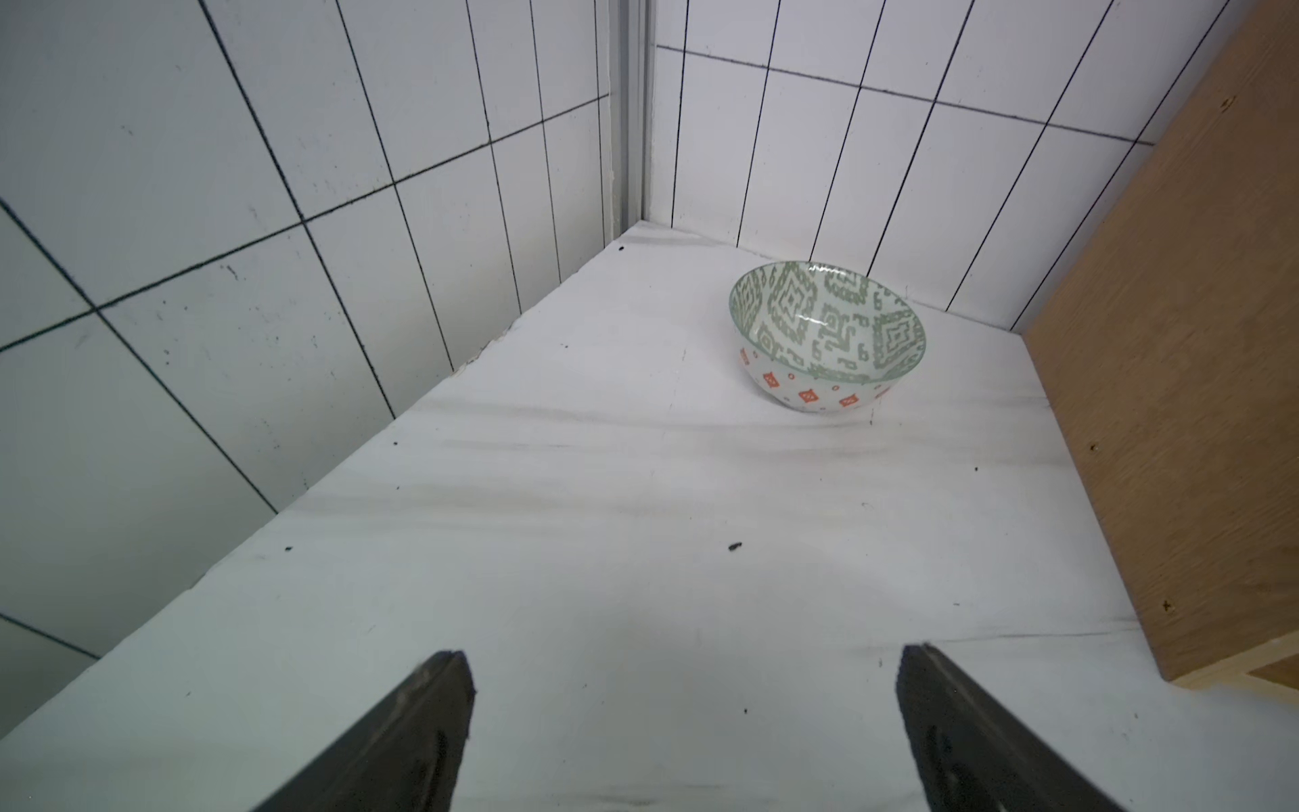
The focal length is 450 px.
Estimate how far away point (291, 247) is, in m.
0.236
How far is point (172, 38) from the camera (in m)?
0.178
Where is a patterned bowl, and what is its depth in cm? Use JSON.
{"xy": [829, 344], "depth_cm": 31.5}
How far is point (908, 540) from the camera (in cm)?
23.7
